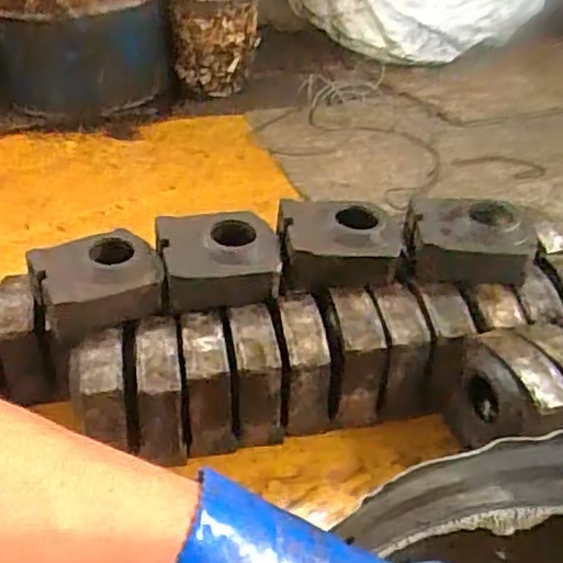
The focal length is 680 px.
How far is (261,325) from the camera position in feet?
3.416

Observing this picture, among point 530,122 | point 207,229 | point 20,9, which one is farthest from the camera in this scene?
point 530,122

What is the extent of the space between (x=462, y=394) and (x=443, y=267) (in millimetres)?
208

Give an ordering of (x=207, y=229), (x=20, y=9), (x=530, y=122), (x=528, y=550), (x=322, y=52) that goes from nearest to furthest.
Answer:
(x=528, y=550) < (x=207, y=229) < (x=20, y=9) < (x=530, y=122) < (x=322, y=52)

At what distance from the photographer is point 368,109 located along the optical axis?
214.9cm

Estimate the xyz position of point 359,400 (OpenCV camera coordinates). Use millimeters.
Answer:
(117, 180, 1069)

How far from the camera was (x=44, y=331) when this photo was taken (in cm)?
101.4

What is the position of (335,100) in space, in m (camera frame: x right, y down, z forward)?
(0.160, -0.546, 2.070)

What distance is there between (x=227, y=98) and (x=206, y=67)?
147 mm

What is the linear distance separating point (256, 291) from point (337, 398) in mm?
209

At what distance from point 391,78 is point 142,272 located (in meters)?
1.691

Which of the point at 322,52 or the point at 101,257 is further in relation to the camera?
the point at 322,52

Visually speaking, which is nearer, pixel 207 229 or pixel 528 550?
pixel 528 550

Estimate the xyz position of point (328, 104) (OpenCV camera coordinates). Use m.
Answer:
(0.139, -0.527, 2.044)

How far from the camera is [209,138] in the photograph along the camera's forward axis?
211.5 centimetres

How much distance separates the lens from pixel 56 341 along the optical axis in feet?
3.315

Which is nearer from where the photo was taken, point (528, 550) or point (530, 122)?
point (528, 550)

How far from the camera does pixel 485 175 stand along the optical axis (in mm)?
1904

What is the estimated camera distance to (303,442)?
1.087 m

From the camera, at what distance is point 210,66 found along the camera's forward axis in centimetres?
223.4

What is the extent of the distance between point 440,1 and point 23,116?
5.114 feet

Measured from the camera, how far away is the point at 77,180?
1748mm

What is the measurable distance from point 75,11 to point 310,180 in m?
0.958
